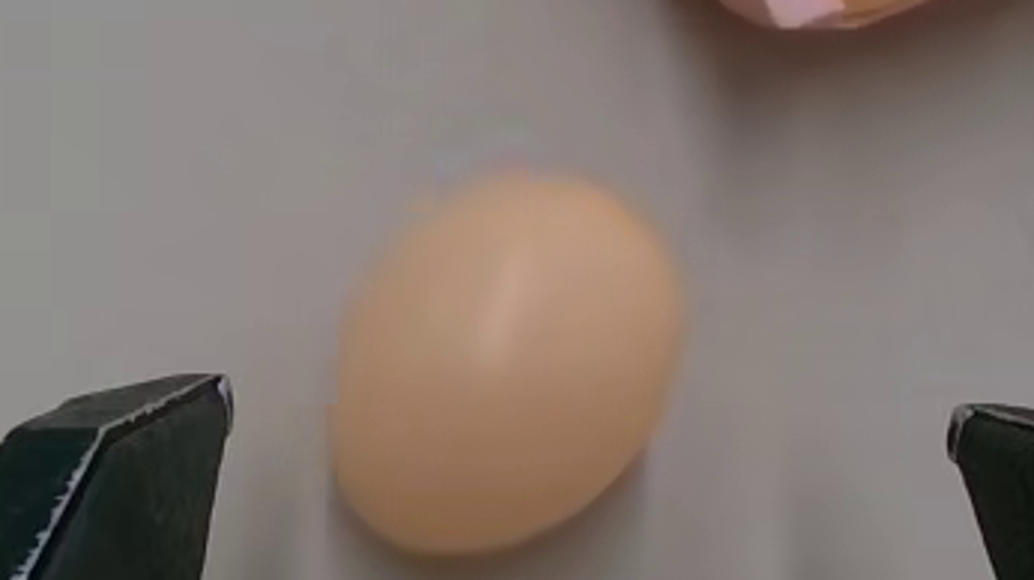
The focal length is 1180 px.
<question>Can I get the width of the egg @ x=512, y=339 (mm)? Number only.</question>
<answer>47</answer>
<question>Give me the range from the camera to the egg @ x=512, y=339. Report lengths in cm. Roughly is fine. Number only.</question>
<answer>12</answer>
